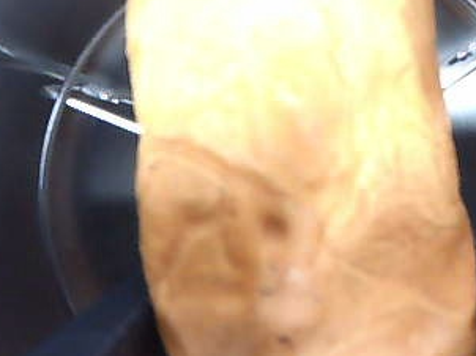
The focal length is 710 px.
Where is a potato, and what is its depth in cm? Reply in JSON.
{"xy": [306, 233], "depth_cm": 9.6}
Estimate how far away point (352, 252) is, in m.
0.097
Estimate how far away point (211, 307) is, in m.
0.099
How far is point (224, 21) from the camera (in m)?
0.101
